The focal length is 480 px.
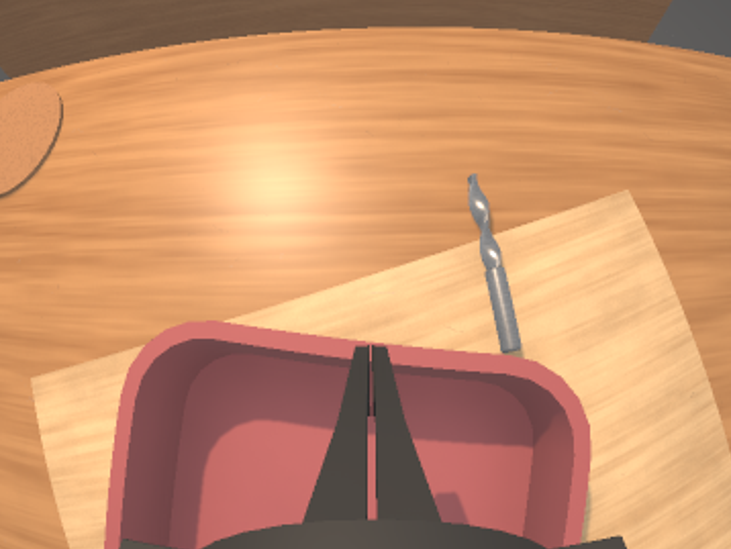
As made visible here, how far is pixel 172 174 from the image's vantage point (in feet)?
0.862

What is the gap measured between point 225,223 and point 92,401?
0.125 meters

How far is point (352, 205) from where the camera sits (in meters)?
0.253

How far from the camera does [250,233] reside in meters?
0.251

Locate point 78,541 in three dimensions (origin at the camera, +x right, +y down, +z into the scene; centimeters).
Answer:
(-15.9, 15.2, 20.6)

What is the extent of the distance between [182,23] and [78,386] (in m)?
0.420

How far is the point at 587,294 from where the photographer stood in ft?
0.768

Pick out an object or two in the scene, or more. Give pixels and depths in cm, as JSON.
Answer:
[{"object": "coaster", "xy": [15, 139], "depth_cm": 27.4}]

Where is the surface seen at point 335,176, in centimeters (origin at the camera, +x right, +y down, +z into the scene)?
(-1.6, -5.4, 25.8)

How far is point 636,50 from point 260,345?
317 millimetres

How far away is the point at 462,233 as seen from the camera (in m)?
0.247

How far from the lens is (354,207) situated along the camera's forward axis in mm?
253

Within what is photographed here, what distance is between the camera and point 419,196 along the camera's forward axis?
25.3cm

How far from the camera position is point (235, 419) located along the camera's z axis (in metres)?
0.221
